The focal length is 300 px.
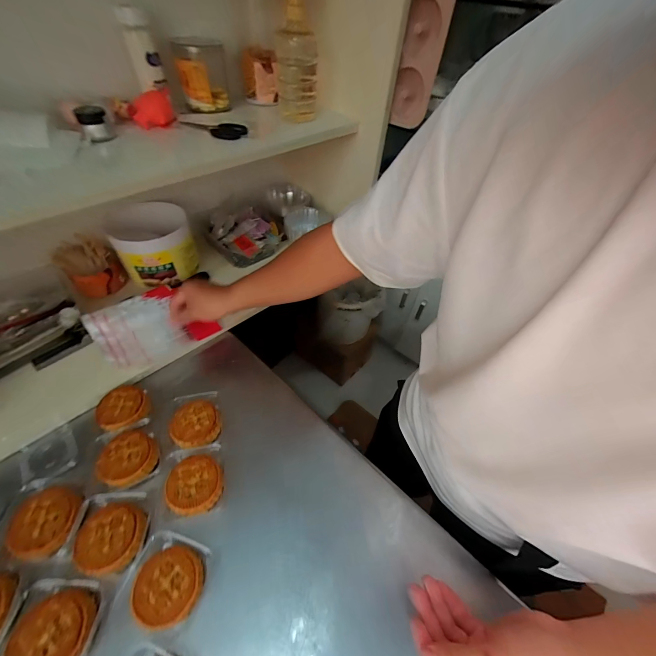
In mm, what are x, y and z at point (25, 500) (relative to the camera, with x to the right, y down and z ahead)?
(-362, 206, 356)

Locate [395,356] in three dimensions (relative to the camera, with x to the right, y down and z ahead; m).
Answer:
(0.366, 0.153, 1.618)

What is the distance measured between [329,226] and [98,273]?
462 mm

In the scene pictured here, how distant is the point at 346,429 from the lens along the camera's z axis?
4.137 ft

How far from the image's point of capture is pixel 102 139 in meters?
0.427

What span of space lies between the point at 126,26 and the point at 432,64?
45.0 centimetres

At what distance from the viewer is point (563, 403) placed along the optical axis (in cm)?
20.2

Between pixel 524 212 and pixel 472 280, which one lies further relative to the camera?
pixel 472 280

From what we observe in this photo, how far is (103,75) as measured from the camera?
0.450 meters

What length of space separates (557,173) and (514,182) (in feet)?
0.071

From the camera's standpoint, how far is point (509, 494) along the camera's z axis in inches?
10.76

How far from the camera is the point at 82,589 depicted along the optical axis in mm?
314

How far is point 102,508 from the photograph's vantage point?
359 millimetres

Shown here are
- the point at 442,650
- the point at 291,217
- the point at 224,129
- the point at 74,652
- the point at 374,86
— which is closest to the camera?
the point at 442,650

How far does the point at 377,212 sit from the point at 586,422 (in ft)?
0.783

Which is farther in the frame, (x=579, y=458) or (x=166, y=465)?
(x=166, y=465)

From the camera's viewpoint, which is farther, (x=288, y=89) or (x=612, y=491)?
(x=288, y=89)

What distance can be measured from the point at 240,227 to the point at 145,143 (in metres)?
0.266

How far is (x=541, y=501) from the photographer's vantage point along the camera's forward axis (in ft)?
0.802

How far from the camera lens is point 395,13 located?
500mm

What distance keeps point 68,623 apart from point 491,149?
55.1 cm

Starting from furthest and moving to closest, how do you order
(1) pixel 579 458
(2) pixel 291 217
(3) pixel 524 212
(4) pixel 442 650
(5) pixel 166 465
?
(2) pixel 291 217 > (5) pixel 166 465 > (4) pixel 442 650 > (1) pixel 579 458 > (3) pixel 524 212

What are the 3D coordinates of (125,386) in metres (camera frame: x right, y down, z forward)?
(-0.317, 0.092, 0.466)
